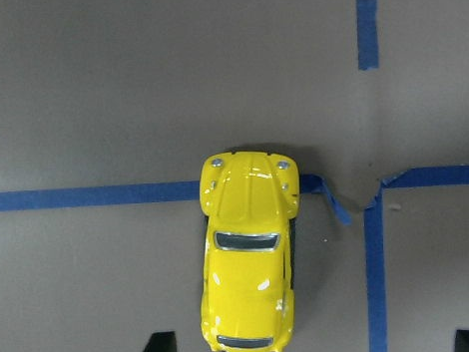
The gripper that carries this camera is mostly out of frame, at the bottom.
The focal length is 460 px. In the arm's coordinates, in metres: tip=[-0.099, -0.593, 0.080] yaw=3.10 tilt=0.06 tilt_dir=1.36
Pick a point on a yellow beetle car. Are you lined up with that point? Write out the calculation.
Yellow beetle car: pixel (249, 189)
Where the gripper would land: (306, 253)
Offset right in the image ≈ -0.028 m
Offset up in the image ≈ 0.040 m
Image right, in the arm's axes = (cos(yaw), sin(yaw)) = (cos(3.10), sin(3.10)) = (-0.999, 0.042)
Image up, in the arm's axes = (-sin(yaw), cos(yaw)) = (-0.042, -0.999)
Move = offset right · image right + offset up · image up = -0.028 · (-0.999, 0.042) + 0.040 · (-0.042, -0.999) = (0.026, -0.041) m
Goal = tip + move = (-0.099, -0.593) + (0.026, -0.041) = (-0.073, -0.634) m
Length of the move = √(0.026² + (-0.041)²) = 0.049 m
Lined up (within 0.02 m)? 0.049 ≥ 0.02, so no
